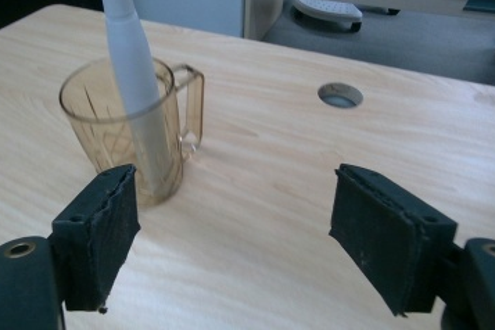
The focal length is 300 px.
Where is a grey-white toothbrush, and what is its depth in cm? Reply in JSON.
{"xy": [136, 74], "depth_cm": 17.3}
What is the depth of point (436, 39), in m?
1.475
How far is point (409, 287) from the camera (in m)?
0.069
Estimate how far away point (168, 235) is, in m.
0.237
